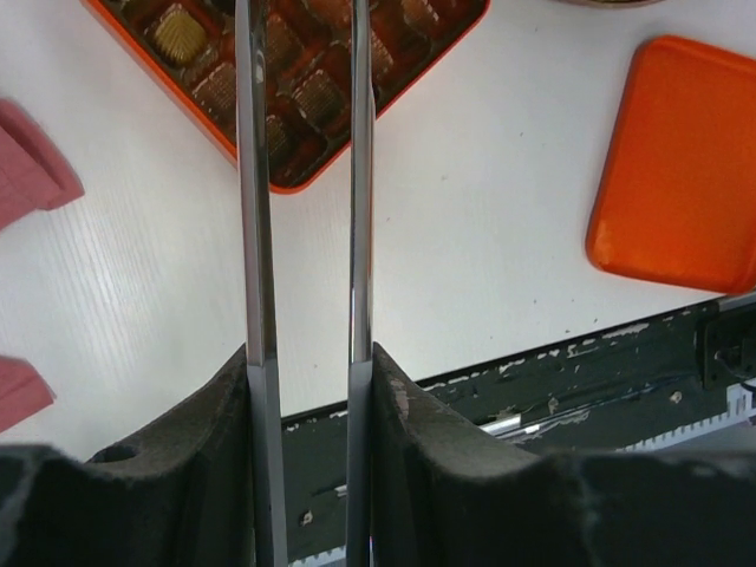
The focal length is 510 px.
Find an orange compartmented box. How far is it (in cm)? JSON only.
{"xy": [716, 109], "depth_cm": 41.4}
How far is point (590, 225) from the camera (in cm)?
41.2
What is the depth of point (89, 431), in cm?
35.2
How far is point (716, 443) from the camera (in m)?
0.49
